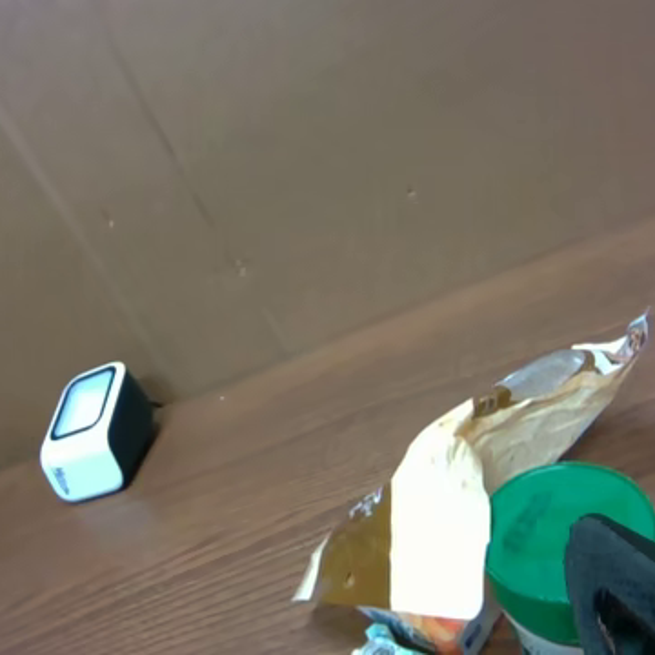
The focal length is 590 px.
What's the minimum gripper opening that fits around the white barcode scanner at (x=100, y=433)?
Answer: 10.8 centimetres
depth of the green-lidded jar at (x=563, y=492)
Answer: 22.9 centimetres
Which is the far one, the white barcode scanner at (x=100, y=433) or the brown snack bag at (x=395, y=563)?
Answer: The white barcode scanner
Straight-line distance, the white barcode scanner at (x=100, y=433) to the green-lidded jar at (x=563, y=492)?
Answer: 45.4 centimetres
